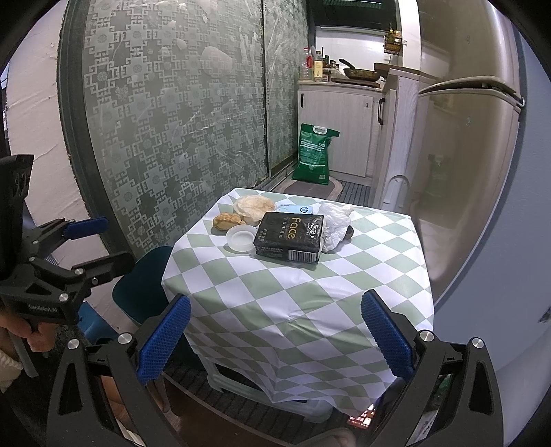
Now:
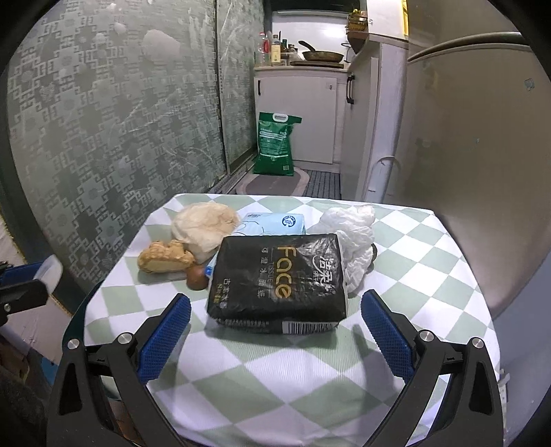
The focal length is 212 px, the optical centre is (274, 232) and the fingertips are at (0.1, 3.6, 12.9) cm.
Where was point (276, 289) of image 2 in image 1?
[288, 235]
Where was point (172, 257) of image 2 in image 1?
[235, 221]
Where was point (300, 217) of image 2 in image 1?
[310, 208]
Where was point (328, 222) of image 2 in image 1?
[323, 210]
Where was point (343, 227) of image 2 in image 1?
[330, 213]
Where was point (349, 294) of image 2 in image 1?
[330, 251]
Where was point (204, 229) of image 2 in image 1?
[254, 209]
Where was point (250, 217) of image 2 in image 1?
[282, 206]
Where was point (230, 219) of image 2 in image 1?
[270, 206]
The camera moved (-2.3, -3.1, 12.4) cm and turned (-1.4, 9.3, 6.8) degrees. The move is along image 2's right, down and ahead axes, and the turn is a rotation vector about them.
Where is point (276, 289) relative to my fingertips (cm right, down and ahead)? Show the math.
Same point in image 1: (288, 235)
Lens distortion: small
With the camera's turn undone = (288, 235) rotated by (1.4, -9.3, -6.8) degrees = (254, 230)
Disparity in y = 230 - 289 = -59 px
Pixels from centre = 230 - 232 = -2 px
Depth = (focal length * move down - pixels from centre * move ahead) / disparity = (212 * (-3.1) - (-2) * 12.4) / (-59) = (-657.2 - (-24.8)) / (-59) = -632.4 / (-59) = 10.7 cm
Right of the camera = (x - centre x) * depth / focal length = (276 - 274) * 10.7 / 212 = 0.1 cm
Down from the camera = (y - centre y) * depth / focal length = (289 - 232) * 10.7 / 212 = 2.9 cm
From the fingertips = (right, down, depth) - fingertips = (0.1, 2.9, 10.7) - (0.1, 3.6, 12.9) = (0.0, -0.7, -2.2) cm
Between the fingers? maybe
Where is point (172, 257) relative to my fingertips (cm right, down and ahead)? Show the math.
Same point in image 1: (235, 221)
Lens distortion: small
With the camera's turn undone = (235, 221) rotated by (1.4, -9.3, -6.8) degrees = (197, 222)
Disparity in y = 222 - 257 = -35 px
Pixels from centre = 222 - 232 = -10 px
Depth = (focal length * move down - pixels from centre * move ahead) / disparity = (212 * (-3.1) - (-10) * 12.4) / (-35) = (-657.2 - (-124)) / (-35) = -533.2 / (-35) = 15.2 cm
Right of the camera: about -8.0 cm
Down from the camera: about 2.0 cm
From the fingertips = (right, down, depth) - fingertips = (-8.0, 2.0, 15.2) - (0.1, 3.6, 12.9) = (-8.1, -1.6, 2.3) cm
Between the fingers? no
